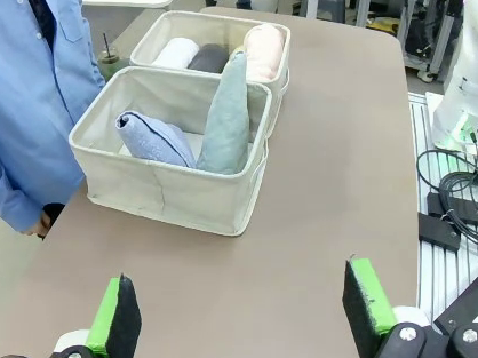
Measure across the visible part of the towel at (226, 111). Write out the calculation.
Real size: about 6.2 cm
Edge pixels: (210, 108), (248, 117)
Apparent size = sqrt((248 - 210)^2 + (117 - 108)^2) = 39 px
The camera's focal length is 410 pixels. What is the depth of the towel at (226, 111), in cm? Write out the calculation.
Depth = focal length * real size / apparent size = 410 * 6.2 / 39 = 65.2 cm
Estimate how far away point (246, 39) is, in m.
0.809
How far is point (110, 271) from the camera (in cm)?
60.6
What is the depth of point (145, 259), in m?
0.620
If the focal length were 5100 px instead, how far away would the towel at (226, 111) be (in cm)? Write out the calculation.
Depth = focal length * real size / apparent size = 5100 * 6.2 / 39 = 810.8 cm
